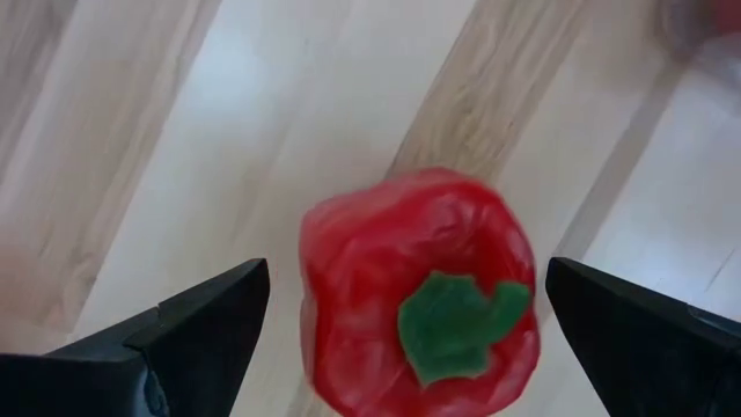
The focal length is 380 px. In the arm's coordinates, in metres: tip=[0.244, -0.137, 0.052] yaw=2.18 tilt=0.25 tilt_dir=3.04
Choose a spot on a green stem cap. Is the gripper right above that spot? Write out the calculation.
Green stem cap: at (454, 322)
Where the gripper would land: (408, 277)
Offset right in the image ~ 0.007 m
Offset up in the image ~ -0.006 m
Image right, in the arm's axes = (cos(yaw), sin(yaw)) = (cos(2.18), sin(2.18)) = (-0.572, 0.820)
Image up, in the arm's axes = (-sin(yaw), cos(yaw)) = (-0.820, -0.572)
Move = offset right * image right + offset up * image up = 0.007 * (-0.572, 0.820) + (-0.006) * (-0.820, -0.572) = (0.001, 0.009) m
Target = tip + move = (0.244, -0.137) + (0.001, 0.009) = (0.245, -0.128) m
Distance to move = sqrt(0.001**2 + 0.009**2) = 0.009 m
Lined up (within 0.02 m)? 0.009 < 0.02, so yes
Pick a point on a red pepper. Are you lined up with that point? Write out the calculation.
Red pepper: at (425, 229)
Where the gripper would land: (408, 277)
Offset right in the image ~ 0.001 m
Offset up in the image ~ 0.017 m
Image right, in the arm's axes = (cos(yaw), sin(yaw)) = (cos(2.18), sin(2.18)) = (-0.572, 0.820)
Image up, in the arm's axes = (-sin(yaw), cos(yaw)) = (-0.820, -0.572)
Move = offset right * image right + offset up * image up = 0.001 * (-0.572, 0.820) + 0.017 * (-0.820, -0.572) = (-0.015, -0.009) m
Target = tip + move = (0.244, -0.137) + (-0.015, -0.009) = (0.229, -0.146) m
Distance to move = sqrt((-0.015)**2 + (-0.009)**2) = 0.017 m
Lined up (within 0.02 m)? 0.017 < 0.02, so yes
